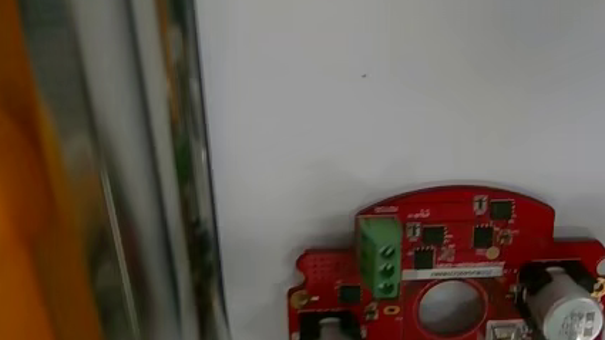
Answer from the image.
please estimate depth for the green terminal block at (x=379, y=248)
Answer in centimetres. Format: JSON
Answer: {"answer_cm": 13.7}
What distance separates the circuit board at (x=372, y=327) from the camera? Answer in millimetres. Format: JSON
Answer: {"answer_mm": 157}
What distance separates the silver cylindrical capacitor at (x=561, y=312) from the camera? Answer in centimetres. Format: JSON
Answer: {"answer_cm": 13.9}
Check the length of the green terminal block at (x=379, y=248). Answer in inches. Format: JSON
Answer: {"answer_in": 0.8}
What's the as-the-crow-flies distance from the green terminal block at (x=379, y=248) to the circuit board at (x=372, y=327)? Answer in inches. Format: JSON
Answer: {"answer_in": 1.3}
